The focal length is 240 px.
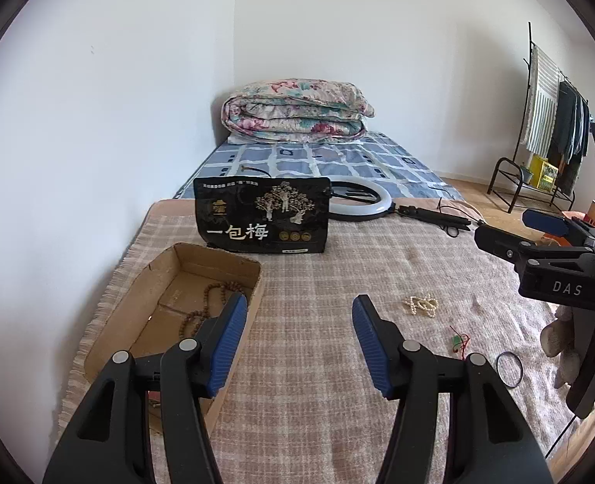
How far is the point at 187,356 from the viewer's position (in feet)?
0.228

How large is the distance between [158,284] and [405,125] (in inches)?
70.61

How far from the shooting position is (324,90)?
3.099ft

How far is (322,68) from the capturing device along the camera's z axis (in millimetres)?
1241

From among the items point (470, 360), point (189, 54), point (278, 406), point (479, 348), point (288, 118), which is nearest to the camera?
point (470, 360)

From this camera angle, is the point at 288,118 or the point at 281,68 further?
the point at 281,68

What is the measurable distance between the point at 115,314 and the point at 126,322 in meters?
0.024

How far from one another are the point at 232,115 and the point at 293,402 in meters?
1.111

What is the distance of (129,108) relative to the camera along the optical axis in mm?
379

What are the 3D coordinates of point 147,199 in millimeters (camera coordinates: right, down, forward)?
(-386, -107, 524)

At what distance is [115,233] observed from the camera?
394 mm

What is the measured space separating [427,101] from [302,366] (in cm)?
186.9

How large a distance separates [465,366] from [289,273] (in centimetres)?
35.1

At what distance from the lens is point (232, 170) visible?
2.709 ft

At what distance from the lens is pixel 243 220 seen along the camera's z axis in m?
0.409

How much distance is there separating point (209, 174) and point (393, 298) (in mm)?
734

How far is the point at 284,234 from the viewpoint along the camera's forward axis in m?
0.421

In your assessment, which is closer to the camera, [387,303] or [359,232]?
[387,303]

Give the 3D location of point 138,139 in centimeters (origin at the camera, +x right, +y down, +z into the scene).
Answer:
(-38.5, -24.5, 44.6)

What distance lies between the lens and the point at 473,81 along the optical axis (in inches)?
46.66

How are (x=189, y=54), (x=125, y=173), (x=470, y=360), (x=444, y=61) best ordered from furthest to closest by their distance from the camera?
(x=444, y=61) > (x=189, y=54) > (x=125, y=173) > (x=470, y=360)

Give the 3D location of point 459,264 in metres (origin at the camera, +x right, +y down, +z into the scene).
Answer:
(0.345, 0.050, 0.424)
